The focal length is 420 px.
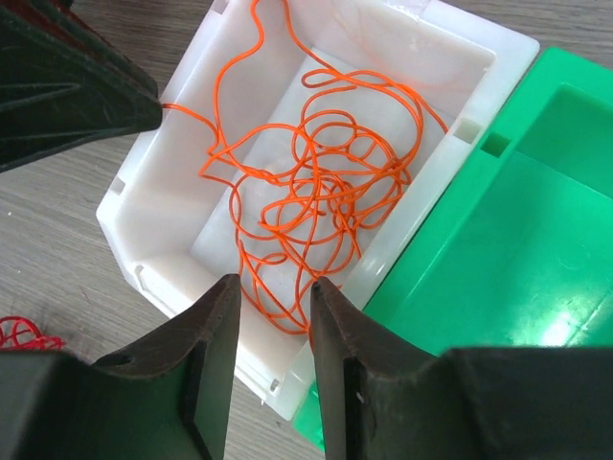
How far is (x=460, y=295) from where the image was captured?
210 mm

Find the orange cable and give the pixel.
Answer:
(302, 201)

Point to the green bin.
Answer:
(551, 240)

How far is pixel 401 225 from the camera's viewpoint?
145mm

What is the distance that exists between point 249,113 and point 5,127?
115 mm

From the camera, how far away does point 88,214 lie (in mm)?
280

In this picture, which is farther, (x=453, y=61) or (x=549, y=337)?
(x=549, y=337)

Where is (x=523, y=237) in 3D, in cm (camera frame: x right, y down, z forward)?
(10.3, 0.3, 20.4)

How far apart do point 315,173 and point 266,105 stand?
4.9 cm

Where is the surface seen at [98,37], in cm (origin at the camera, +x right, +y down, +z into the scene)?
(-7.7, -7.1, 14.8)

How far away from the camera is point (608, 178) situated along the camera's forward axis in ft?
0.596

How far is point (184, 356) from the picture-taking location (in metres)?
0.075

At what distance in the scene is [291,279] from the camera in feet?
0.761

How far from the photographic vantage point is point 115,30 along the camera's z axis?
282mm

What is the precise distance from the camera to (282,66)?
0.219 m

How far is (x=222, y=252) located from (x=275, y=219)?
38 millimetres

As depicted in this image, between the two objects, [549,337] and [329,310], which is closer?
[329,310]

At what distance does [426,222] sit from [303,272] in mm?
99

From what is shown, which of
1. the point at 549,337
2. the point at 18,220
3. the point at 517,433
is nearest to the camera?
the point at 517,433
